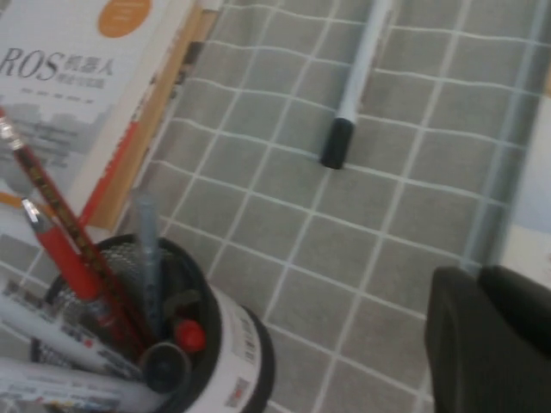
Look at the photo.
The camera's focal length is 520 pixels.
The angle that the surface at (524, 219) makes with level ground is 1°.
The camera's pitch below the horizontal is 58°.
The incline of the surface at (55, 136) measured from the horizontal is 1°.
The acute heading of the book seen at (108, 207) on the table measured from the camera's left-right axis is 72°.
